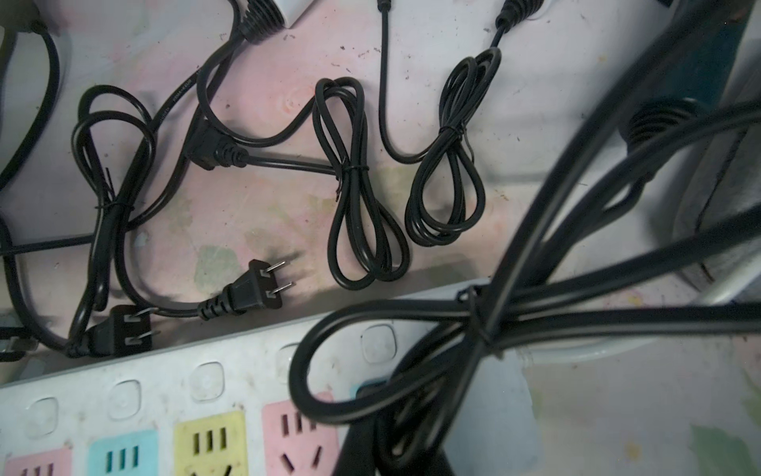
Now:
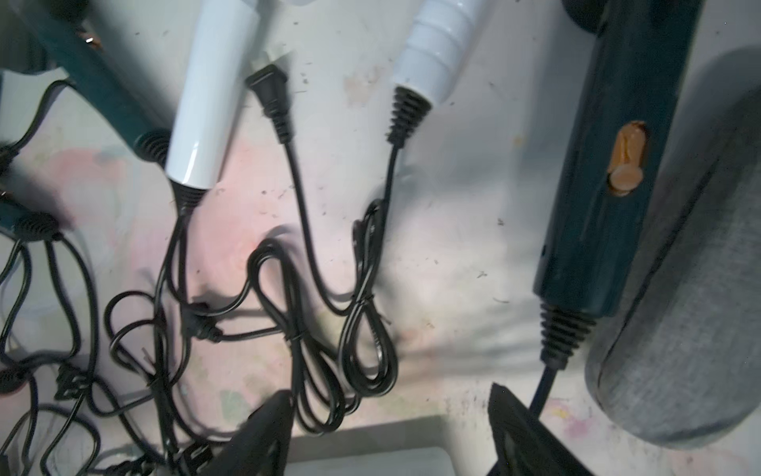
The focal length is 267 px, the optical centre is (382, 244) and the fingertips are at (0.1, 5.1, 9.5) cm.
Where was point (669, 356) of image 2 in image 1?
out of view
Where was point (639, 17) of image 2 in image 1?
out of view
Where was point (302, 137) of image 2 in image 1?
[399, 13]
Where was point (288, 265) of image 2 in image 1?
[361, 104]
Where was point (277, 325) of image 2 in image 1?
[328, 161]
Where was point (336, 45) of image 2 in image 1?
out of view
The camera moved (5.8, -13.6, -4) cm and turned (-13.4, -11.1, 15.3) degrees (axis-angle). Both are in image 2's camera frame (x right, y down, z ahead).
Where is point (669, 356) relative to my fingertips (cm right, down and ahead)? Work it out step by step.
Same point in image 1: out of view, so can't triangulate
Depth by eye ≈ 11.3 cm
Right of the camera ≈ 12.2 cm
Down from the camera ≈ 4.4 cm
From the fingertips = (right, down, depth) − fingertips = (12.2, 4.4, 11.3) − (0.1, 5.1, 9.5) = (12.1, -0.7, 1.8) cm
If I closed now, would that point be between the fingertips? no
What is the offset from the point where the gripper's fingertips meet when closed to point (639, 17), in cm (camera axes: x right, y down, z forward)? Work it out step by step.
Same point in image 1: out of view, so can't triangulate
Depth by eye ≈ 10.3 cm
Right of the camera ≈ 9.9 cm
Down from the camera ≈ -8.2 cm
From the fingertips = (right, down, depth) − fingertips = (9.9, -8.2, 10.3) − (0.1, 5.1, 9.5) = (9.8, -13.3, 0.8) cm
If I closed now, would that point be between the fingertips? no
